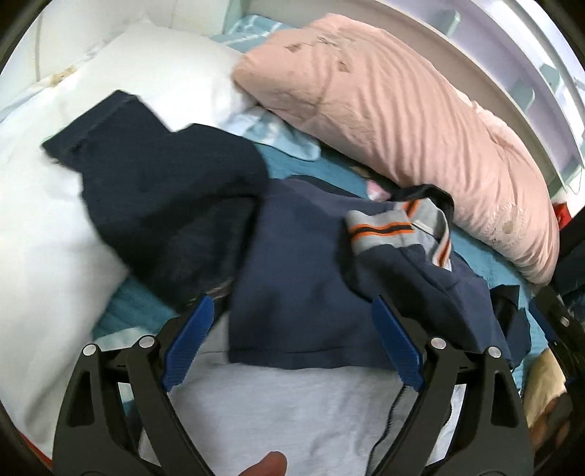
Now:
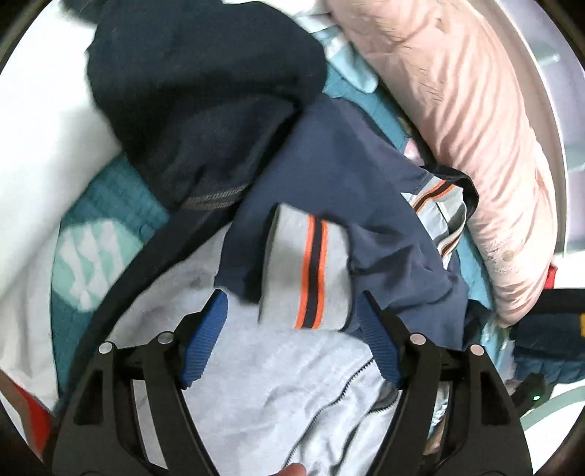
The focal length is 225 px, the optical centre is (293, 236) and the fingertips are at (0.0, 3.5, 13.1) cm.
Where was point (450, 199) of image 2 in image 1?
[422, 214]
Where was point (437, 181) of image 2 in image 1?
[402, 205]
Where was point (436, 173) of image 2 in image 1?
[400, 198]
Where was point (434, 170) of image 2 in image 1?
[398, 196]
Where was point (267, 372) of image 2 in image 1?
[301, 425]
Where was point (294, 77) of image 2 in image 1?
[241, 178]
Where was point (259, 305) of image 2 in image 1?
[273, 367]
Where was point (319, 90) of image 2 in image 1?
[267, 179]
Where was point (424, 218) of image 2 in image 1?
[407, 243]
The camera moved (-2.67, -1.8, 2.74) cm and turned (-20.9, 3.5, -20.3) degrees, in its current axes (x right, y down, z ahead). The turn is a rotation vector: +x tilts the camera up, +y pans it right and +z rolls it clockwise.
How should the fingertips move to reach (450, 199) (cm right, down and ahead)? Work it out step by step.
Match in image 1: (422, 214)
Lens distortion: too large to triangulate
Estimated depth ≈ 24.9 cm
Right of the camera ≈ 21.5 cm
Down from the camera ≈ -5.0 cm
Offset = (right, down, depth) - fingertips = (21.5, -5.0, 24.9) - (0.0, 3.5, 13.1) = (21.5, -8.5, 11.8) cm
Between the fingers? no
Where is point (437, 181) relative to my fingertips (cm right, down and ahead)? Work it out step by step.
Match in image 1: (402, 205)
Lens distortion: too large to triangulate
Estimated depth ≈ 22.7 cm
Right of the camera ≈ 17.6 cm
Down from the camera ≈ -6.7 cm
Offset = (right, down, depth) - fingertips = (17.6, -6.7, 22.7) - (0.0, 3.5, 13.1) = (17.6, -10.2, 9.6) cm
Between the fingers? no
